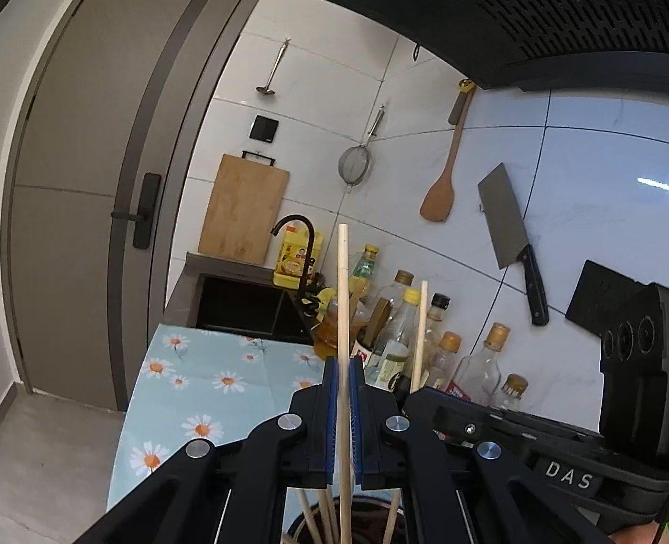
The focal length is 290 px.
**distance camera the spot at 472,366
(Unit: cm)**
40.4 centimetres.

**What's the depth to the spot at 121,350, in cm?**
102.0 centimetres.

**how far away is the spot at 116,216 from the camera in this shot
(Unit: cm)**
85.7 centimetres.

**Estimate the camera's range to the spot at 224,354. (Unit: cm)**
55.7 centimetres.

